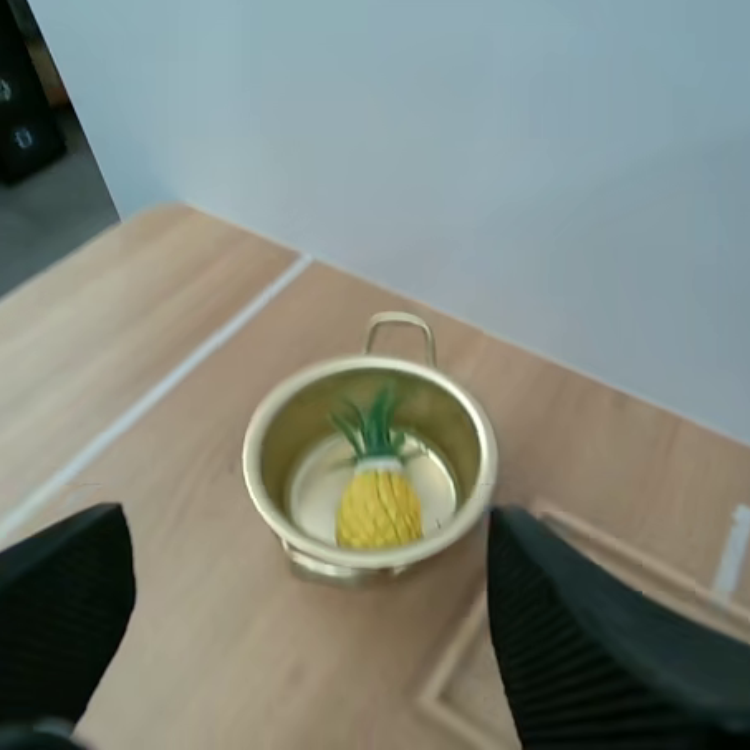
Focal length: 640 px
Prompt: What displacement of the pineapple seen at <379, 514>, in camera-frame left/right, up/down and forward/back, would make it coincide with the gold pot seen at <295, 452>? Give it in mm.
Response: Left by 63mm, up by 27mm, forward by 74mm.

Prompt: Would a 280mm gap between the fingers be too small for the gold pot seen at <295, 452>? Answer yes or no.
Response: No.

